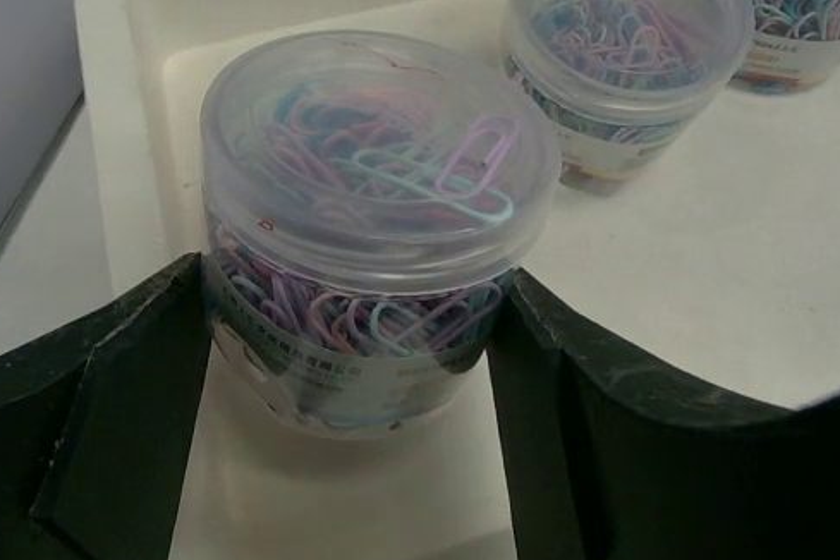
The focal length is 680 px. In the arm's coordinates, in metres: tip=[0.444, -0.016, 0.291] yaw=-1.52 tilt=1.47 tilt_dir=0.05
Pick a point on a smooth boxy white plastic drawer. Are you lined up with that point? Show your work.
Smooth boxy white plastic drawer: pixel (766, 258)
Going straight down, the gripper lands at: (349, 272)
Offset right in the image ≈ 0.114 m
Offset up in the image ≈ 0.021 m
Image right, in the arm's axes = (cos(yaw), sin(yaw)) = (cos(-1.52), sin(-1.52)) = (0.051, -0.999)
Image up, in the arm's axes = (-sin(yaw), cos(yaw)) = (0.999, 0.051)
Move = offset right × image right + offset up × image up = 0.114 × (0.051, -0.999) + 0.021 × (0.999, 0.051) = (0.027, -0.113) m
Target = tip + move = (0.444, -0.016) + (0.027, -0.113) = (0.471, -0.129) m
Length of the move = √(0.027² + (-0.113)²) = 0.116 m
Lined up (within 0.02 m)? 0.116 ≥ 0.02, so no
